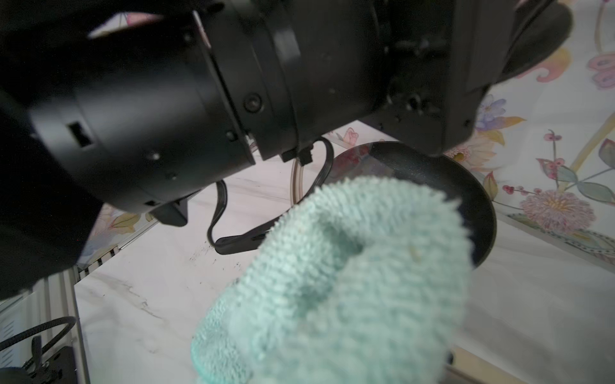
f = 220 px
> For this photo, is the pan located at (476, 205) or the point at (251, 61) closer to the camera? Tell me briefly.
It looks like the point at (251, 61) is nearer.
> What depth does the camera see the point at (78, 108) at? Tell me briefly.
Looks like 55 mm.
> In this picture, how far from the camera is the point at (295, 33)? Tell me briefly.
The point at (295, 33) sits about 64 mm away.
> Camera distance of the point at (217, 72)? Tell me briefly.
Estimated at 62 mm.
